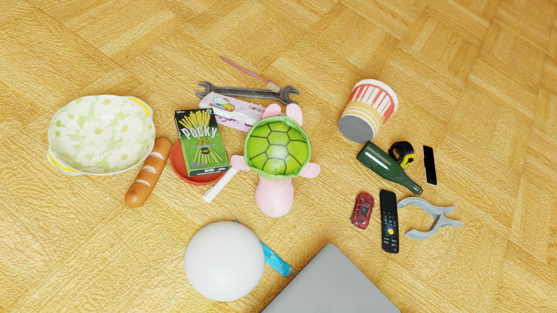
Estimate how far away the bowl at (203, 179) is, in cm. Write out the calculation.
Edges: (171, 147), (218, 180)
True span ~ 12.0 cm
Span in the image = sqrt((218 - 171)**2 + (180 - 147)**2) = 57 px
Focal length ~ 400 px
Depth = focal length * true span / span in the image = 400 * 12.0 / 57 = 84.2 cm
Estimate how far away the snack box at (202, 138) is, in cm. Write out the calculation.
Edges: (194, 109), (209, 174)
True span ~ 13.7 cm
Span in the image = sqrt((209 - 194)**2 + (174 - 109)**2) = 67 px
Depth = focal length * true span / span in the image = 400 * 13.7 / 67 = 81.8 cm
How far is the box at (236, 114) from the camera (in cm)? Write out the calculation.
Edges: (199, 102), (261, 119)
True span ~ 14.5 cm
Span in the image = sqrt((261 - 199)**2 + (119 - 102)**2) = 64 px
Depth = focal length * true span / span in the image = 400 * 14.5 / 64 = 90.6 cm
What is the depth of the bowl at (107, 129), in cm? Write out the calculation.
Edges: (47, 133), (155, 133)
True span ~ 21.1 cm
Span in the image = 155 - 47 = 108 px
Depth = focal length * true span / span in the image = 400 * 21.1 / 108 = 78.1 cm
